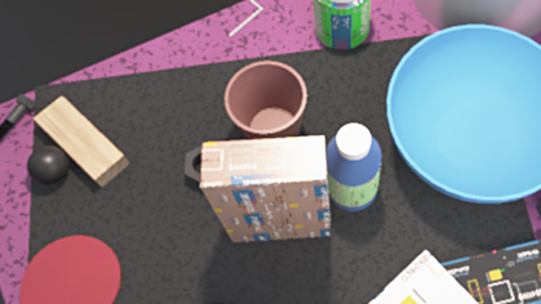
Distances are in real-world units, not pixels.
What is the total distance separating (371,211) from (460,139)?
12.9 centimetres

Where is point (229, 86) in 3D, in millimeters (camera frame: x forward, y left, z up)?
(695, 40, 66)

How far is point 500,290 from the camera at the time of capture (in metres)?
0.655

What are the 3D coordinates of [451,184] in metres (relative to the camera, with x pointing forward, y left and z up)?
(0.696, -0.189, -0.035)

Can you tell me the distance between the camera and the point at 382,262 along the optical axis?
0.694 meters

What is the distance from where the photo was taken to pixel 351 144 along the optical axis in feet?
1.985

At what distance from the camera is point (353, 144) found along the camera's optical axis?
60.5 cm

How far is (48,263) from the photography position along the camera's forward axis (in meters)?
0.728

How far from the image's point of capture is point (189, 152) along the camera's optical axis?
2.429 feet

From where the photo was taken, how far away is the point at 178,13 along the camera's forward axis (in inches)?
68.34

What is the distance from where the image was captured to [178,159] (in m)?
0.761

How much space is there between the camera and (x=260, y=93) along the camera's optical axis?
29.21 inches

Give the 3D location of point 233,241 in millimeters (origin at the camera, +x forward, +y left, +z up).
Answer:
(716, 36, -91)
